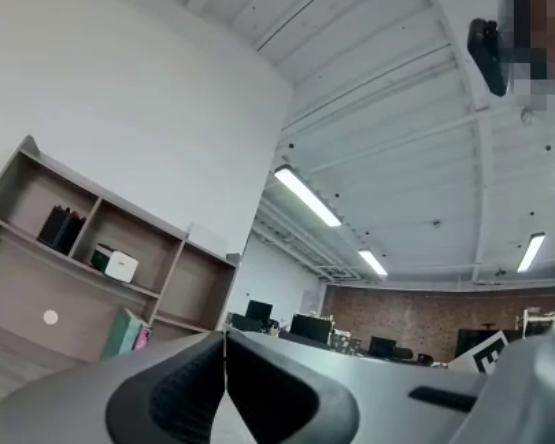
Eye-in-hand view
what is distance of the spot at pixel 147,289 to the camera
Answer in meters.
0.580 meters
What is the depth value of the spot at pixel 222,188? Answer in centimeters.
96.8 centimeters
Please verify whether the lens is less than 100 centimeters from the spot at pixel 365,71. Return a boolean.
false
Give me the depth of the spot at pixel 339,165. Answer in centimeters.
248.9 centimeters
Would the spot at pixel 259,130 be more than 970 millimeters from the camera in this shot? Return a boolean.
true
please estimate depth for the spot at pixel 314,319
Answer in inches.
105.0 inches
